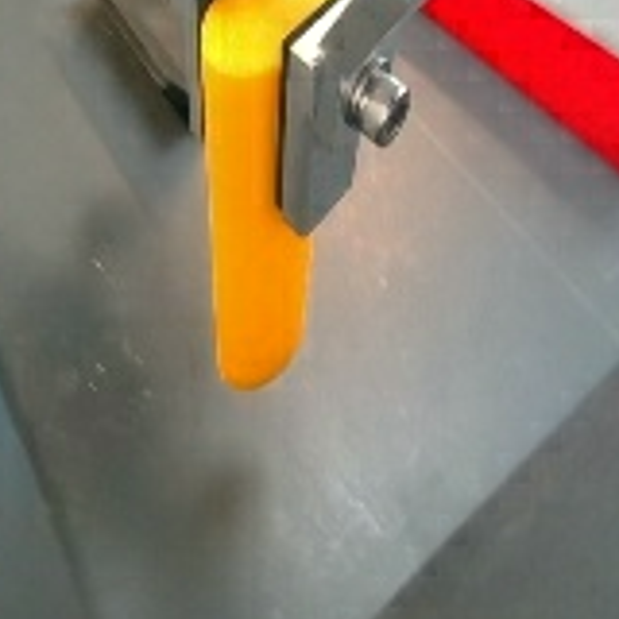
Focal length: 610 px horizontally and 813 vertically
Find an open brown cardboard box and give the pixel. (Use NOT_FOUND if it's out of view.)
NOT_FOUND
